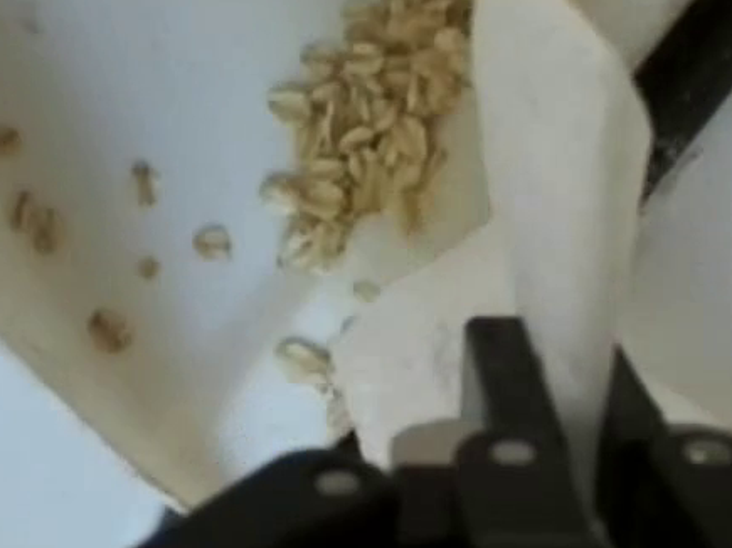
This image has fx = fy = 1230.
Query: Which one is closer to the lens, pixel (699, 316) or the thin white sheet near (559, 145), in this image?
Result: The thin white sheet near (559, 145).
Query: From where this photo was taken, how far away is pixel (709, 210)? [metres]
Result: 0.240 m.
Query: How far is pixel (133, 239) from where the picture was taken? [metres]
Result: 0.237 m.
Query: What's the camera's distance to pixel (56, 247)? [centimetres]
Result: 23.7 cm.
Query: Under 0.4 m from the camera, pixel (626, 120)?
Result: Yes.
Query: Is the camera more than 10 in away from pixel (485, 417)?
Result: No.
